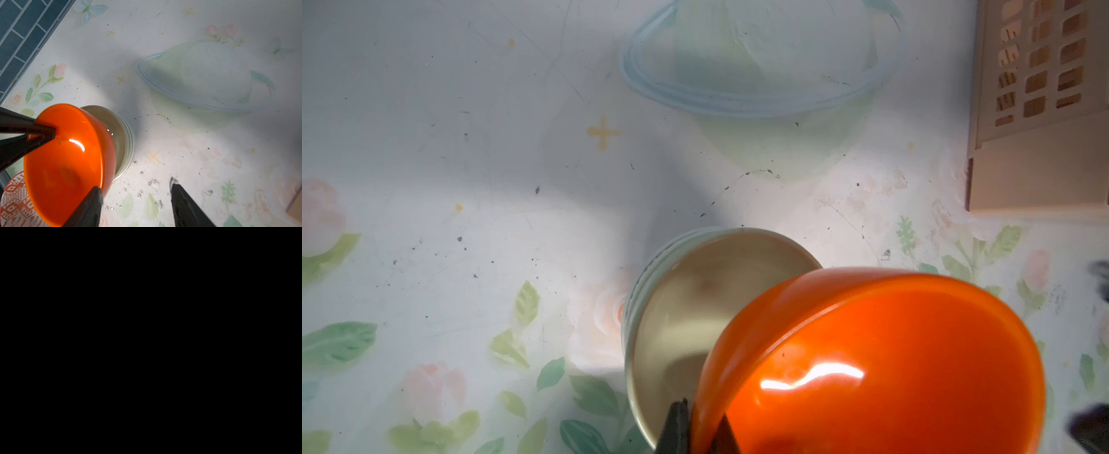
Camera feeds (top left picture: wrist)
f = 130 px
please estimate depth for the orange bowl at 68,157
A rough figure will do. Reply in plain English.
Depth: 17 cm.
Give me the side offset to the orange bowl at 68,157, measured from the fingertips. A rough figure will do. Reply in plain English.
Approximately 9 cm left.
